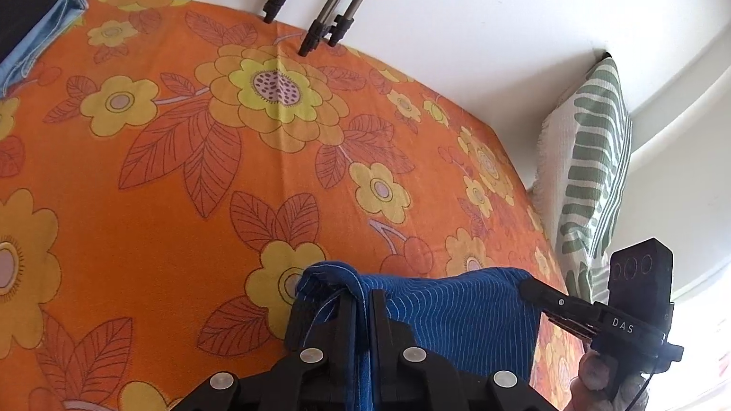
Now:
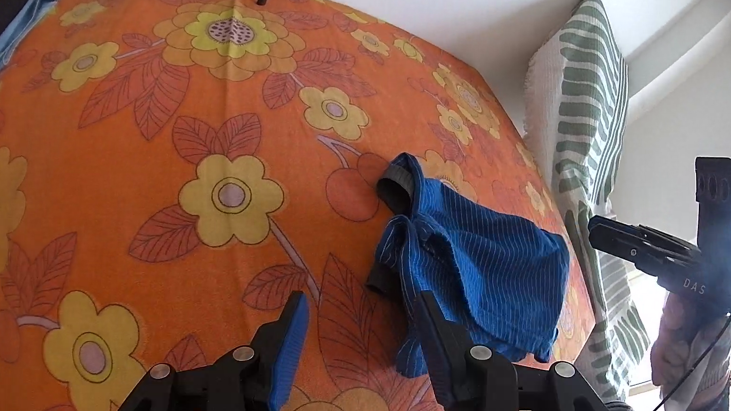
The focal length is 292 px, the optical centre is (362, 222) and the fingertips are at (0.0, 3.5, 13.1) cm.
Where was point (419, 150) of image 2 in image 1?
[452, 229]
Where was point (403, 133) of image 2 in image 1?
[438, 212]
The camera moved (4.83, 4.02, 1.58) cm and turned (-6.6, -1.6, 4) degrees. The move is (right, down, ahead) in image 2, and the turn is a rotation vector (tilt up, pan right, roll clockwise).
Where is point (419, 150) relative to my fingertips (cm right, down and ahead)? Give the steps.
Same point in image 1: (452, 229)
Lens distortion: small
Corrected for the turn = (452, 229) rotated by (6.6, 1.6, -4) degrees = (461, 189)
Parallax in x = 461 − 419 = 42 px
Pixels from centre = 461 − 362 = 99 px
Depth = (focal length × move right − pixels from centre × move ahead) / parallax = (292 × 4.83 − 99 × 1.58) / 42 = (1410.36 − 156.42) / 42 = 1253.94 / 42 = 29.9 cm
Right of the camera ≈ 6.1 cm
Down from the camera ≈ -7.7 cm
From the fingertips = (right, down, depth) − fingertips = (6.1, -7.7, 29.9) − (0.0, 3.5, 13.1) = (6.1, -11.2, 16.8) cm
Between the fingers? no
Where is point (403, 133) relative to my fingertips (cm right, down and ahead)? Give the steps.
Same point in image 1: (438, 212)
Lens distortion: small
Corrected for the turn = (438, 212) rotated by (6.6, 1.6, -4) degrees = (446, 172)
Parallax in x = 446 − 403 = 43 px
Pixels from centre = 446 − 362 = 84 px
Depth = (focal length × move right − pixels from centre × move ahead) / parallax = (292 × 4.83 − 84 × 1.58) / 43 = (1410.36 − 132.72) / 43 = 1277.64 / 43 = 29.7 cm
Right of the camera ≈ 4.3 cm
Down from the camera ≈ -9.5 cm
From the fingertips = (right, down, depth) − fingertips = (4.3, -9.5, 29.7) − (0.0, 3.5, 13.1) = (4.3, -13.0, 16.6) cm
Between the fingers? no
